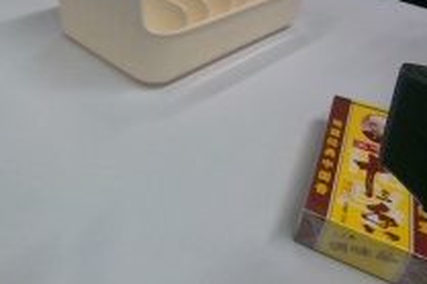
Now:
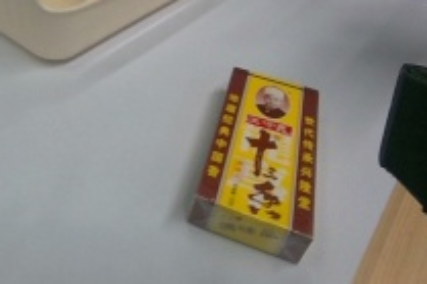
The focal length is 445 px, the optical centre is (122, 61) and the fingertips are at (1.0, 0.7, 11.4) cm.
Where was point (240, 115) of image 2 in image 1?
[345, 139]
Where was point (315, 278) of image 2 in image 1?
out of view
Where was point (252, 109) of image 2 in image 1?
[358, 134]
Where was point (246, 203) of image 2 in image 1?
[359, 221]
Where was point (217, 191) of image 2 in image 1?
[327, 207]
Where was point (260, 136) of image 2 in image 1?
[369, 160]
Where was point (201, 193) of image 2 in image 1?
[309, 208]
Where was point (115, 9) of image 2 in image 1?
[212, 38]
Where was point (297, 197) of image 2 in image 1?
[416, 221]
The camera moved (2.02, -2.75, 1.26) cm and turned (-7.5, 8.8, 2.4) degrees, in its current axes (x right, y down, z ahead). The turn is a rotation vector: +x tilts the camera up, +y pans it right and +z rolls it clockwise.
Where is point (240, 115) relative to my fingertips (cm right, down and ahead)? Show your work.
In image 1: (345, 139)
Lens distortion: small
With the camera's turn undone = (345, 139) rotated by (7.5, -8.8, -2.4) degrees = (264, 70)
Shift in y = 70 - 115 = -45 px
Pixels from centre = 70 - 61 = 9 px
Depth = (focal length * move down - pixels from centre * move ahead) / shift = (445 * (-2.75) - 9 * 1.26) / (-45) = (-1223.75 - 11.34) / (-45) = -1235.09 / (-45) = 27.4 cm
Right of the camera = (x - centre x) * depth / focal length = (240 - 122) * 27.4 / 445 = 7.3 cm
Down from the camera = (y - centre y) * depth / focal length = (115 - 61) * 27.4 / 445 = 3.3 cm
From the fingertips = (right, down, depth) - fingertips = (7.3, 3.3, 27.4) - (1.0, 0.7, 11.4) = (6.3, 2.6, 16.0) cm
Between the fingers? no
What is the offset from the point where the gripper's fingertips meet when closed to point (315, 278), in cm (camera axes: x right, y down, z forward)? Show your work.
In image 1: out of view, so can't triangulate
Estimated depth: about 21.7 cm
Right of the camera = (x - centre x) * depth / focal length = (315 - 122) * 21.7 / 445 = 9.4 cm
Down from the camera = (y - centre y) * depth / focal length = (278 - 61) * 21.7 / 445 = 10.6 cm
From the fingertips = (right, down, depth) - fingertips = (9.4, 10.6, 21.7) - (1.0, 0.7, 11.4) = (8.4, 9.9, 10.3) cm
Between the fingers? no
